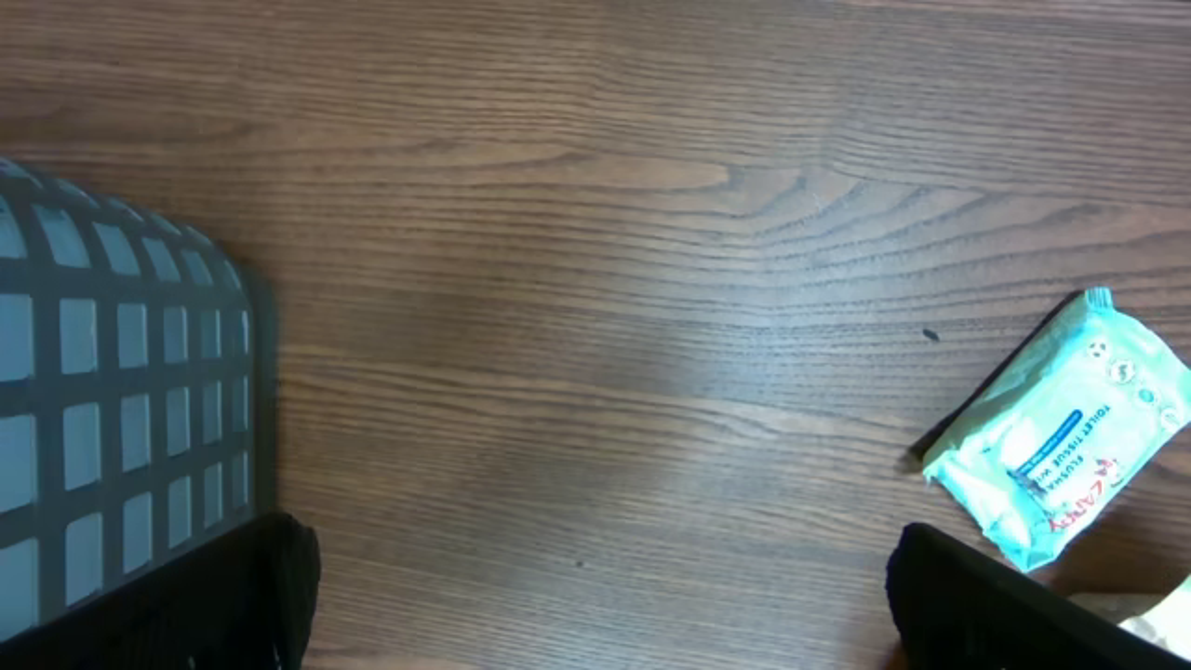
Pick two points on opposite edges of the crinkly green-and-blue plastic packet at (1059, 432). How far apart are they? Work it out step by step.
Real span ≈ 12.2 cm
Edge pixels: (976, 519), (1155, 333)
Apparent span = √((1155 - 976)² + (519 - 333)²) = 258 px
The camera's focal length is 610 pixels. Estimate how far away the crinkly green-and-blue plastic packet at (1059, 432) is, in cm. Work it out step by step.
Distance = focal length · real span / apparent span = 610 · 12.2 / 258 = 28.8 cm
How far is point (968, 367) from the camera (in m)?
0.308
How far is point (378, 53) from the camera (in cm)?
32.8
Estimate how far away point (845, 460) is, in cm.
31.4
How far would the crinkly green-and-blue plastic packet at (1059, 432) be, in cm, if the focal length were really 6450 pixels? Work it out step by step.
Distance = focal length · real span / apparent span = 6450 · 12.2 / 258 = 305.0 cm
